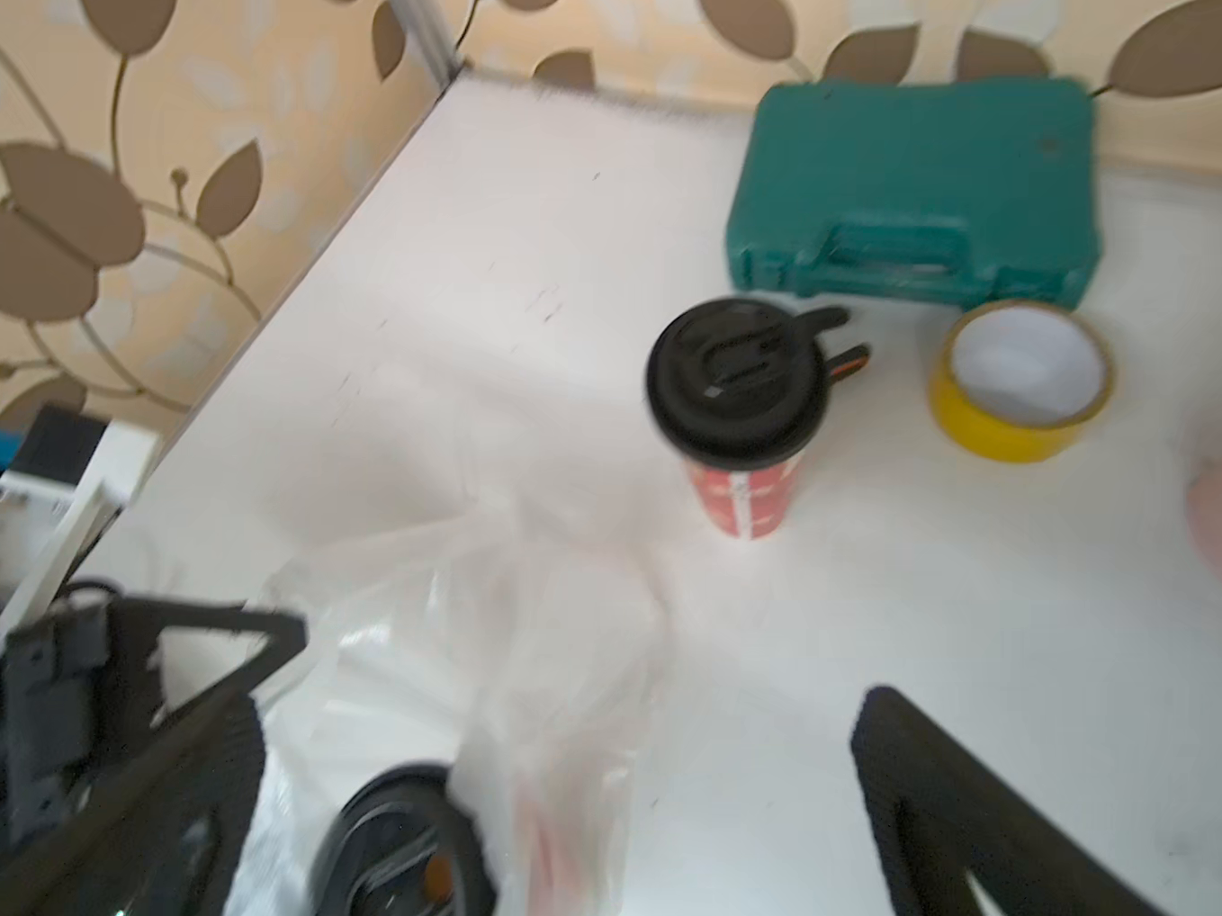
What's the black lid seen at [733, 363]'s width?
I'd put it at 83 mm.
